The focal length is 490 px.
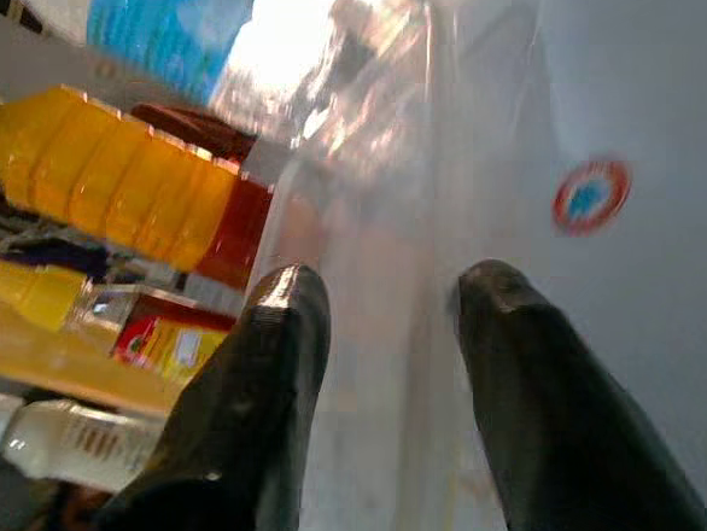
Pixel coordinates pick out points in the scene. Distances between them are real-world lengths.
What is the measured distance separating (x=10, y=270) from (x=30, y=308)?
2.0 cm

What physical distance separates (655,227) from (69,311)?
25.2 cm

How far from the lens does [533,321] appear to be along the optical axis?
73mm

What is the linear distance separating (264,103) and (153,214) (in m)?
0.077

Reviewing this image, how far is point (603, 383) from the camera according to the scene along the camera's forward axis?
0.063m

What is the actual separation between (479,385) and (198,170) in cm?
19.4

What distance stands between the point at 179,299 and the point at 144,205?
0.054 m

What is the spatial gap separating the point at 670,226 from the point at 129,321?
0.237 m

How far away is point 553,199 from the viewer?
132 millimetres

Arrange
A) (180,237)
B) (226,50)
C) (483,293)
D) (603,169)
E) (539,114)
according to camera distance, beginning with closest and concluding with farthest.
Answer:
(483,293) < (603,169) < (539,114) < (226,50) < (180,237)

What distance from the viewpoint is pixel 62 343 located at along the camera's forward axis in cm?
29.4

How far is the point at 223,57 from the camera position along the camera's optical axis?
193 mm

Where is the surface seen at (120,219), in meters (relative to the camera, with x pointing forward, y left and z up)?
(0.233, 0.113, 0.023)

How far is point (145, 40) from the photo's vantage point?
18.4cm

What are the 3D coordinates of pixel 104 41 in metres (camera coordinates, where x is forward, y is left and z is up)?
(0.185, 0.097, 0.087)

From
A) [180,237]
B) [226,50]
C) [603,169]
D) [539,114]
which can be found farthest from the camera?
[180,237]

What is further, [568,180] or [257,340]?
[568,180]

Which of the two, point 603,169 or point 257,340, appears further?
point 603,169

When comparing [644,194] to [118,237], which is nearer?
[644,194]

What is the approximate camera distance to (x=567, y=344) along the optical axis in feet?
0.223

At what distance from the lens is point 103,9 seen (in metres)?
0.178

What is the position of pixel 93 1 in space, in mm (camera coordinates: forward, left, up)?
(178, 97, 99)

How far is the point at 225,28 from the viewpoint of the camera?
0.609 feet
